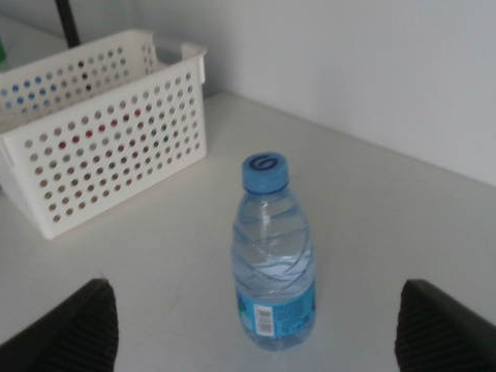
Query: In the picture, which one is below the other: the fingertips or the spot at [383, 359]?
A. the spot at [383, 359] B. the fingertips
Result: A
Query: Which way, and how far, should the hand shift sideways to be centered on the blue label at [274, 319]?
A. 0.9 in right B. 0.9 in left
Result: A
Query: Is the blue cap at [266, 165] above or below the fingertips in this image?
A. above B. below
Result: A
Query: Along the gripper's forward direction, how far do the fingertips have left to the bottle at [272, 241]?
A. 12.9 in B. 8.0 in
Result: B
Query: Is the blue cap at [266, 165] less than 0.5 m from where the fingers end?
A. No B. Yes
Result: B
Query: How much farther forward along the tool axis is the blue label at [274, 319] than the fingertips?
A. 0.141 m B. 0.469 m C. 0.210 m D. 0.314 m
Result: C
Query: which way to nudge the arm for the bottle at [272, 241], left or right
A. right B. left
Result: A
